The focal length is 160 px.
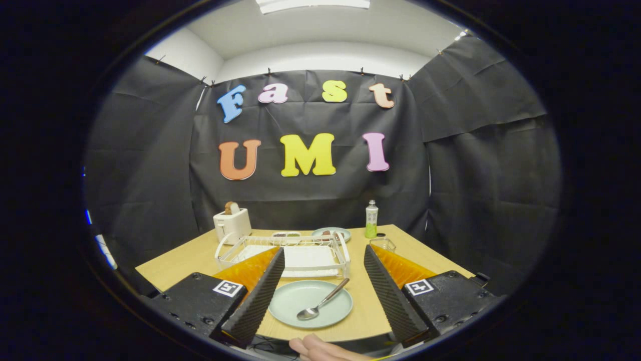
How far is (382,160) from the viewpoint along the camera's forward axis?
102.7 cm

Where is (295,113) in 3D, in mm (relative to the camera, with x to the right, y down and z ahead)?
(-199, -544, 964)

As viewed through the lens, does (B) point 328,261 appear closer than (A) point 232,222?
Yes

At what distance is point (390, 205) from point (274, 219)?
2.543 ft

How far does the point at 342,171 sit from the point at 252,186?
1.918ft

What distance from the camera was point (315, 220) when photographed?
1001 mm

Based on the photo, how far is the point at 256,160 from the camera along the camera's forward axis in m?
0.947

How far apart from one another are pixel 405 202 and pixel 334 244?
27.61 inches

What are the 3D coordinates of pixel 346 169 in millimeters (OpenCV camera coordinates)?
(138, -107, 1017)

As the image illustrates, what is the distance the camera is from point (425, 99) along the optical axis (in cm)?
88.4

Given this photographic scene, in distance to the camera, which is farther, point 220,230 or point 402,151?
point 402,151

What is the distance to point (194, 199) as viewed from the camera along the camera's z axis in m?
0.863

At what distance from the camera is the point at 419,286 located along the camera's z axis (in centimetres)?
5.8

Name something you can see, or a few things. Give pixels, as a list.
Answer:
- wooden table (186, 263)

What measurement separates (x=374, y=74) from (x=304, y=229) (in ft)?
4.992

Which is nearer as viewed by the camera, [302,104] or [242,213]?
[242,213]

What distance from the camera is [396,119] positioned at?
3.328 ft

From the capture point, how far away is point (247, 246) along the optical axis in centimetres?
57.8
